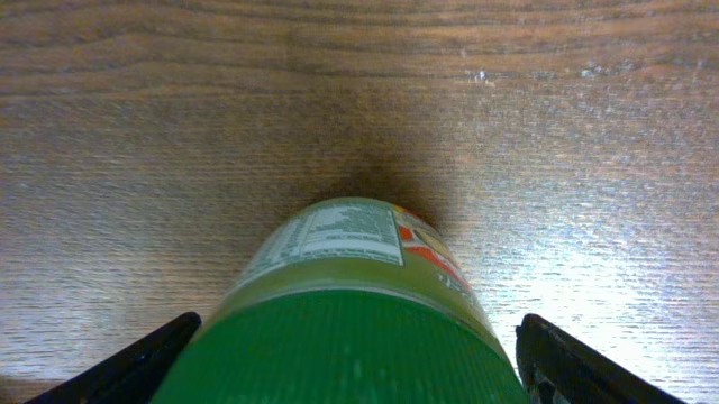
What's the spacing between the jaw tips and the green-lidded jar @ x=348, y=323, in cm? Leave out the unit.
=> 3.2
